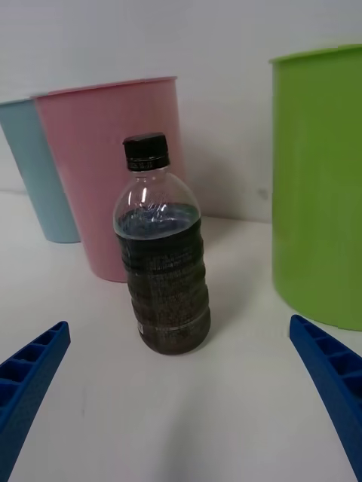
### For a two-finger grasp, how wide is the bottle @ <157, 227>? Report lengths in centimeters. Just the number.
6.1

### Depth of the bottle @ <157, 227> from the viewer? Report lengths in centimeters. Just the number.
20.9

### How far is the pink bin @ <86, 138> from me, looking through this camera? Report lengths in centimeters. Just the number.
28.2

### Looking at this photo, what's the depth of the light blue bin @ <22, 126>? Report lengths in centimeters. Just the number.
40.1

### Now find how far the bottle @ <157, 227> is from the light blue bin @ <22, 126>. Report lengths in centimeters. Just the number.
31.4

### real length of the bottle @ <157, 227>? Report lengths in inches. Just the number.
7.2

